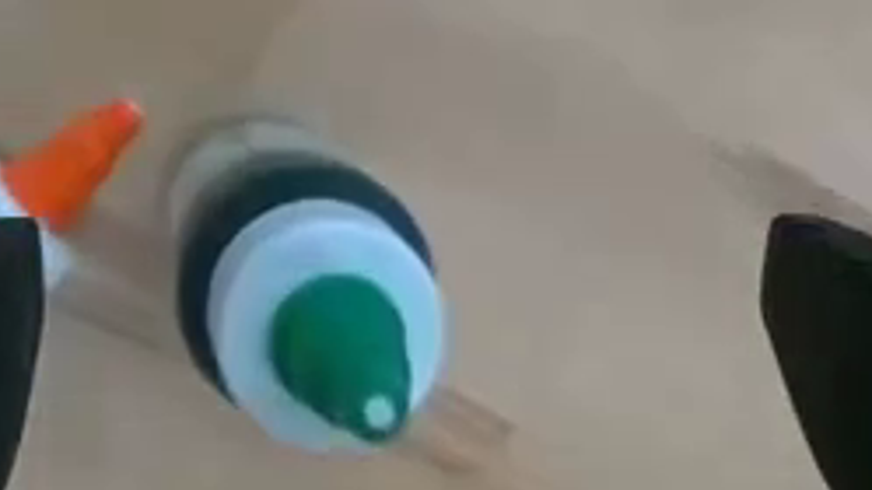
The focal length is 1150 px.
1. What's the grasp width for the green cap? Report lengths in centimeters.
around 1.5 cm
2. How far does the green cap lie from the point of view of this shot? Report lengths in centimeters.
around 12.4 cm
